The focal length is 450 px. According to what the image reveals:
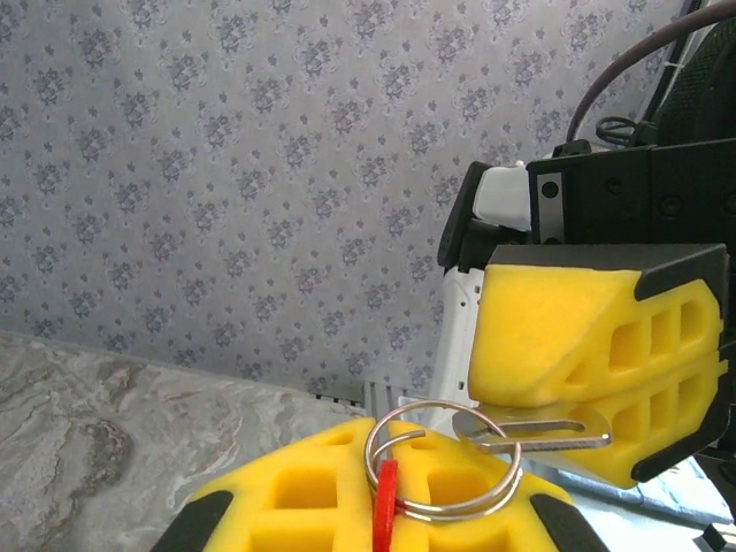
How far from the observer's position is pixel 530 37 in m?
0.62

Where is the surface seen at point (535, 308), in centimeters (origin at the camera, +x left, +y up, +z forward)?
(-3.5, -0.7, 9.7)

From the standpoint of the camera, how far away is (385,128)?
65.8 cm

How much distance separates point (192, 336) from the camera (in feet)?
2.50

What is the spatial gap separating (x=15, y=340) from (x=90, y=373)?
0.431 ft

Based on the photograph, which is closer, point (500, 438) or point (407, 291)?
point (500, 438)

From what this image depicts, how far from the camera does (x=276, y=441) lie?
0.61 metres

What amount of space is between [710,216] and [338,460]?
4.66 inches

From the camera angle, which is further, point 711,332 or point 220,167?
point 220,167

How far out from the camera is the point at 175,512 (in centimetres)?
47.4

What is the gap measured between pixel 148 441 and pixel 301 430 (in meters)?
0.20

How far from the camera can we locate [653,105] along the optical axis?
25.21 inches

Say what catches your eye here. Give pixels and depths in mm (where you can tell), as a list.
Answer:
- small red tag (383, 506): 61 mm
- silver key (541, 436): 84 mm
- keyring (453, 510)

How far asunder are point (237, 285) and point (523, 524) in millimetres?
719

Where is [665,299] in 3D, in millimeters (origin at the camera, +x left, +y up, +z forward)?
(-63, -5, 97)

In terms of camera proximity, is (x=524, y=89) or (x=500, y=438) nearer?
(x=500, y=438)

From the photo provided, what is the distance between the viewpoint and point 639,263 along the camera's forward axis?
98 mm

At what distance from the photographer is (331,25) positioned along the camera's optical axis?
607mm
